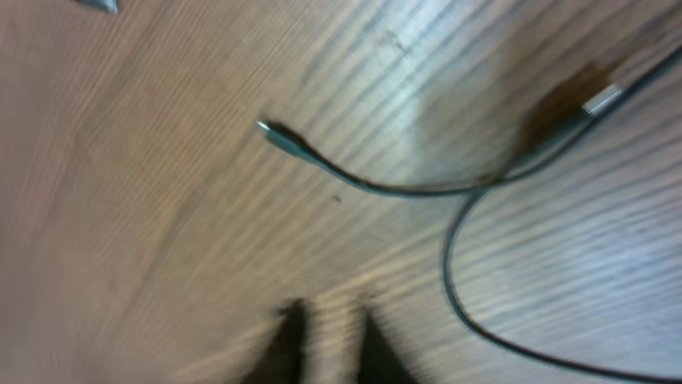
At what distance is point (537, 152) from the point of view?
0.17 metres

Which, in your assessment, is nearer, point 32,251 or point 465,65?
point 465,65

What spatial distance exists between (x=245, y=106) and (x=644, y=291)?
0.24 meters

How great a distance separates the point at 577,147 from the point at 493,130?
38 mm

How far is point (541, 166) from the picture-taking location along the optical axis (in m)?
0.17

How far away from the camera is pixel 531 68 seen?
156 mm

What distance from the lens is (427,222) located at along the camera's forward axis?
20.4 centimetres

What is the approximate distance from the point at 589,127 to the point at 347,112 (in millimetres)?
117

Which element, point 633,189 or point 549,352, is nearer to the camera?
point 633,189

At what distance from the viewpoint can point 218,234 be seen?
0.27m

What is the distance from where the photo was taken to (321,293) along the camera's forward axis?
25.7 cm

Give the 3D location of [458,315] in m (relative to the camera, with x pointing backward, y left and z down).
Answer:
(-0.223, -0.078, 0.081)

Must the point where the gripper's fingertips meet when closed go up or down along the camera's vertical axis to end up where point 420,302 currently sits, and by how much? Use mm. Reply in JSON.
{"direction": "down", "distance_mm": 40}

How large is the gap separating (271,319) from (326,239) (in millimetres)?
104

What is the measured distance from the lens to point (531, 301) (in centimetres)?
20.2

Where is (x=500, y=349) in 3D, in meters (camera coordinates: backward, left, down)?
(-0.223, -0.105, 0.103)

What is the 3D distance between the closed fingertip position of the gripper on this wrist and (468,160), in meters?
0.12

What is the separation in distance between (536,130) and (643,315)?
0.389 ft

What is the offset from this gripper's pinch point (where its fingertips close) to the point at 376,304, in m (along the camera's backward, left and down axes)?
(-0.148, -0.027, 0.045)

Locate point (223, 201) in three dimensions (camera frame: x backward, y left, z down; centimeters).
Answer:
(-25.2, 8.4, 0.8)

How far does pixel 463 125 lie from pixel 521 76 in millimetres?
34

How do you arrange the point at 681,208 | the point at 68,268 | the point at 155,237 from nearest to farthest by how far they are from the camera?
1. the point at 681,208
2. the point at 155,237
3. the point at 68,268

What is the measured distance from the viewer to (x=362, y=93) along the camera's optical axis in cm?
18.7

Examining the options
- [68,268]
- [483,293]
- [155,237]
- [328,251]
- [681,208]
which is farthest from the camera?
[68,268]

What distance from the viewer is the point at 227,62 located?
0.21 meters

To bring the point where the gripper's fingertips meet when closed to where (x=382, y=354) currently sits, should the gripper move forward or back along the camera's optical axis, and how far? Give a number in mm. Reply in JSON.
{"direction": "back", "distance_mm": 27}

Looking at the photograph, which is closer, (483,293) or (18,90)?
(483,293)
